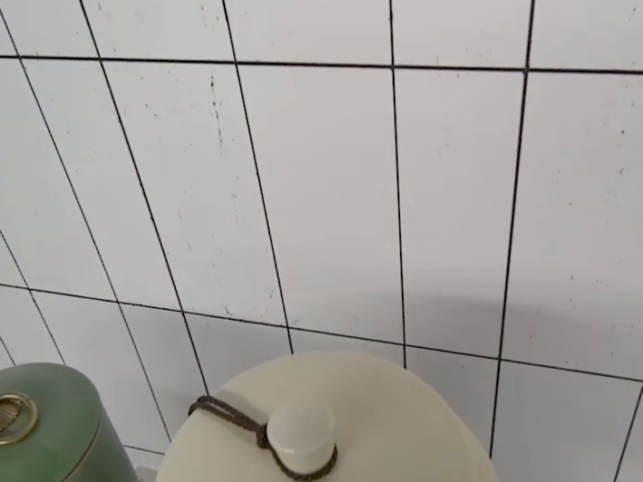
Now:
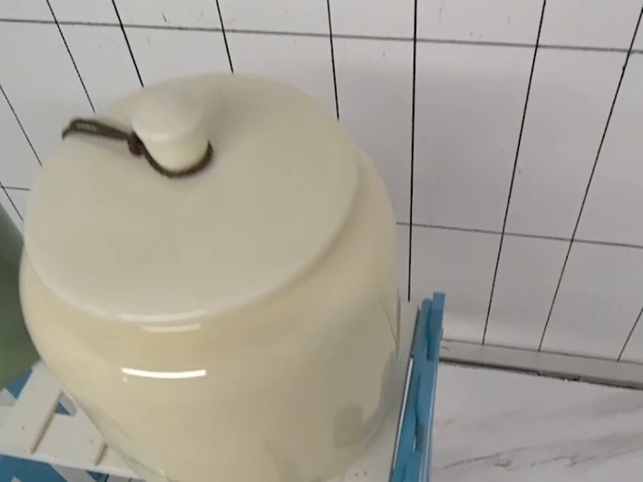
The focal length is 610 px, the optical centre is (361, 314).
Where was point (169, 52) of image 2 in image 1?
[226, 337]
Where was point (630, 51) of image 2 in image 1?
out of view
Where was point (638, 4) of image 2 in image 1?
out of view
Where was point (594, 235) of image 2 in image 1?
out of view
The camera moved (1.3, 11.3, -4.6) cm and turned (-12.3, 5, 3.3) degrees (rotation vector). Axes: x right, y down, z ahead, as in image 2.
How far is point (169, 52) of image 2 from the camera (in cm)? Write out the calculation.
Match in image 1: (226, 337)
Lens distortion: small, but non-square pixels can throw off triangulation
Depth by eye ~ 44.9 cm
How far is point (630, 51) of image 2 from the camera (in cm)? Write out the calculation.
Match in image 1: out of view, so can't triangulate
Depth by eye ~ 38.3 cm
